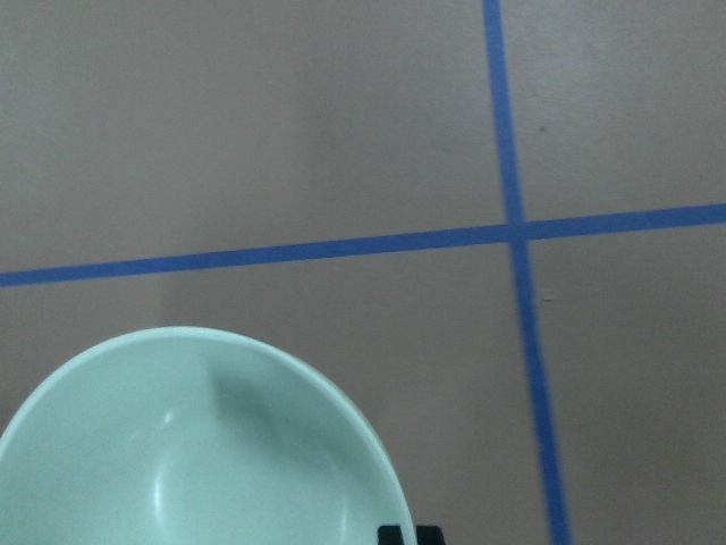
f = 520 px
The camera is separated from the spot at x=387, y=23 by 321 millimeters.
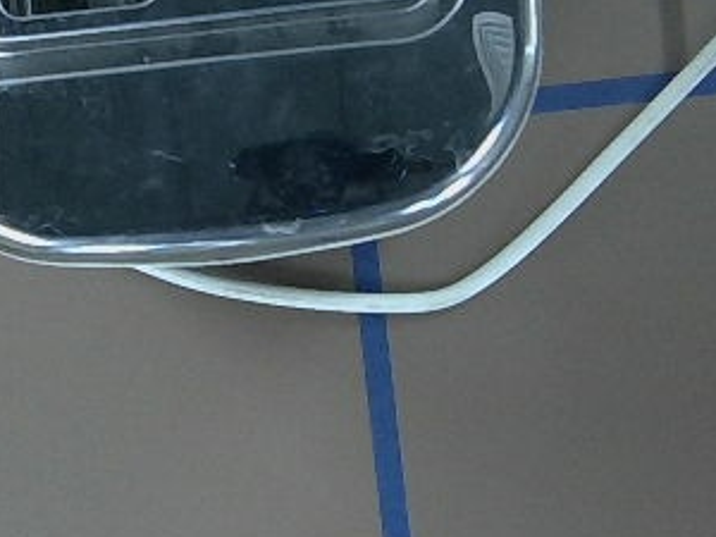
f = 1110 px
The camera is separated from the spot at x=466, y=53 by 243 millimeters.
